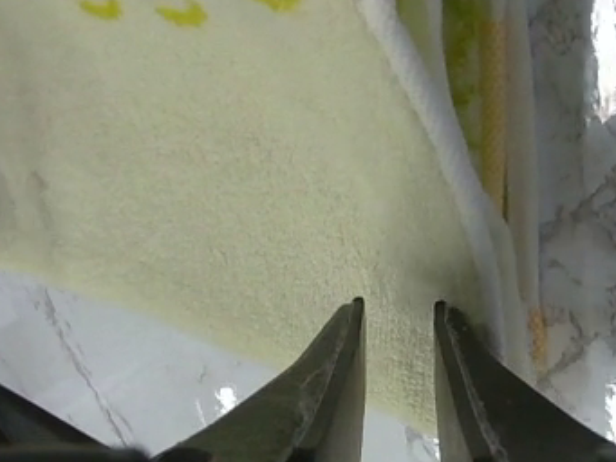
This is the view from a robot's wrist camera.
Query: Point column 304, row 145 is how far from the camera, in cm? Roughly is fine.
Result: 16 cm.
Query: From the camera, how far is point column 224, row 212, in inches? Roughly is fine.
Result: 7 in.
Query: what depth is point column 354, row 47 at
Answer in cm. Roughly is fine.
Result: 12 cm.
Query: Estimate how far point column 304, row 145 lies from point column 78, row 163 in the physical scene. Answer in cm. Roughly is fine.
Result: 10 cm.
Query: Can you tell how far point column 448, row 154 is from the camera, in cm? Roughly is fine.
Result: 12 cm.
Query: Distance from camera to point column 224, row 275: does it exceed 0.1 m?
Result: Yes.
